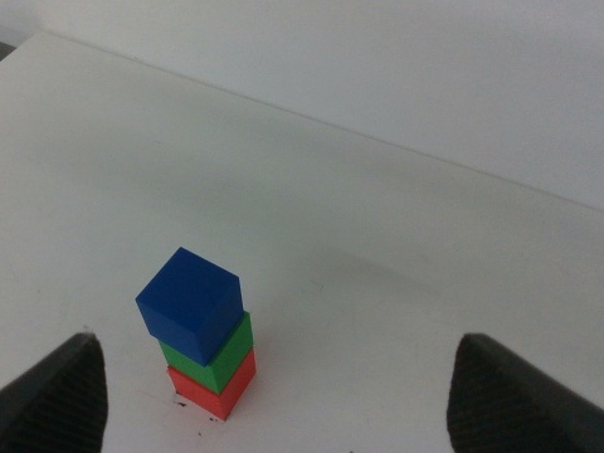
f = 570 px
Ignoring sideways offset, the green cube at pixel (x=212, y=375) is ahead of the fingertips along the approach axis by 9.4 inches.
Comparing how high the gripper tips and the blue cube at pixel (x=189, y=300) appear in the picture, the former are lower.
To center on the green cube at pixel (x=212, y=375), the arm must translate left.
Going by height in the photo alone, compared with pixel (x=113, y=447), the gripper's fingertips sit higher.
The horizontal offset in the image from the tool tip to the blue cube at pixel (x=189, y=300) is 1.8 inches to the left.
